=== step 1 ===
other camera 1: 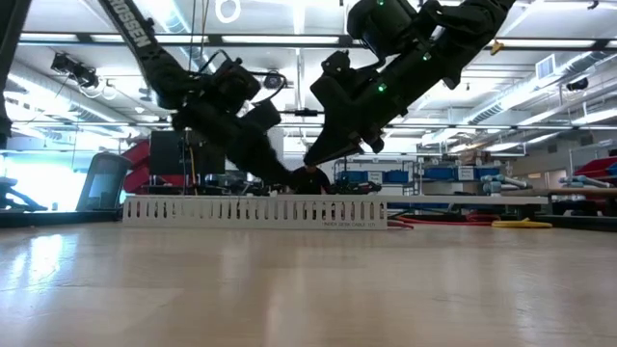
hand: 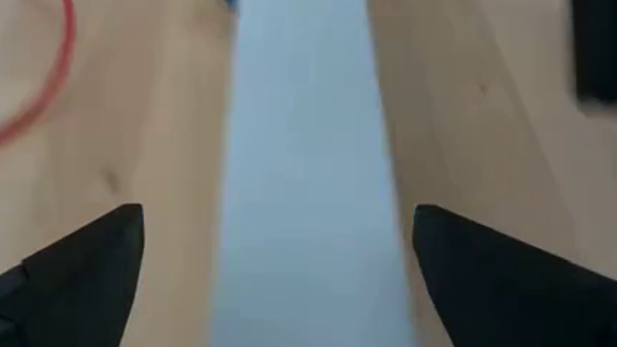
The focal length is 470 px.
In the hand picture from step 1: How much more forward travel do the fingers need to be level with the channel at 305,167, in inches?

1.6 inches

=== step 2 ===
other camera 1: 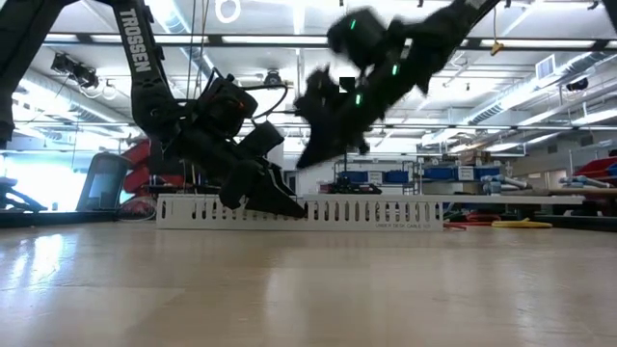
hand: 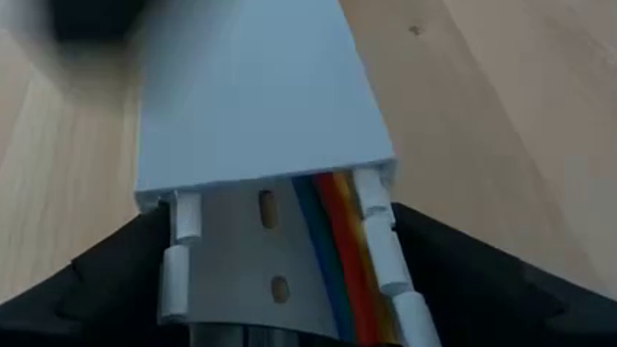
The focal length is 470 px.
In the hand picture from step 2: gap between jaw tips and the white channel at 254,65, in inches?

1.5 inches

